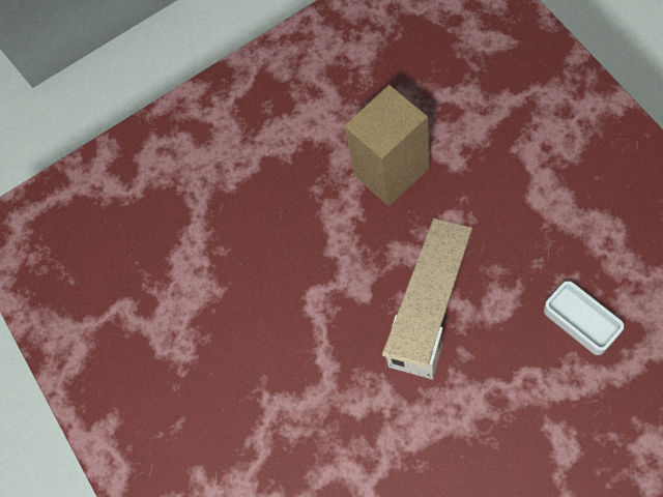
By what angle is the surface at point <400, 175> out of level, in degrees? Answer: 90
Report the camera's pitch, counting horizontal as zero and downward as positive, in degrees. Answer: 68
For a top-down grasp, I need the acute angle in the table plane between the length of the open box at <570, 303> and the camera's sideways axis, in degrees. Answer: 44
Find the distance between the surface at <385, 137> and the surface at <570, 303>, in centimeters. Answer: 31.3
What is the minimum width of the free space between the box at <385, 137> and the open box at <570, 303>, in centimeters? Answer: 23.8
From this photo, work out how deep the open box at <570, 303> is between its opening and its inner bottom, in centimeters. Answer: 2.0
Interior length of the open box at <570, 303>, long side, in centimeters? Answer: 8.3
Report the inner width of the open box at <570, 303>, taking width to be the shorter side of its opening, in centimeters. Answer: 4.0
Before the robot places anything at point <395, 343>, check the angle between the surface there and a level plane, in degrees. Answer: 27
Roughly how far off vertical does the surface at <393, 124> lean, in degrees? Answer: 90
